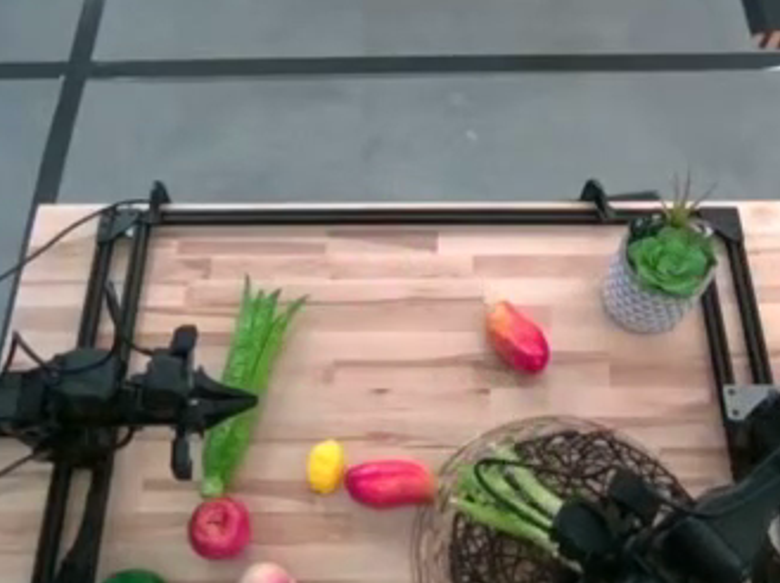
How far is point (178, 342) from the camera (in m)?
0.931
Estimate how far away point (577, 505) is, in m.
0.753
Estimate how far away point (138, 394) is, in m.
0.886
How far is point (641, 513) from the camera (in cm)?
80.7
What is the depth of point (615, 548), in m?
0.738
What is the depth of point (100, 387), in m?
0.806
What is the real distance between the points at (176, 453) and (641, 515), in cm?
51.7
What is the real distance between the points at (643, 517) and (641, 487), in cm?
3.2
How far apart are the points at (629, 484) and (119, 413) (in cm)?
58.1
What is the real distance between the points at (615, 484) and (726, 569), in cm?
19.3
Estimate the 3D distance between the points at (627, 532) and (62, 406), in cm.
61.9
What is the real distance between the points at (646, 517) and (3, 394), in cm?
72.8
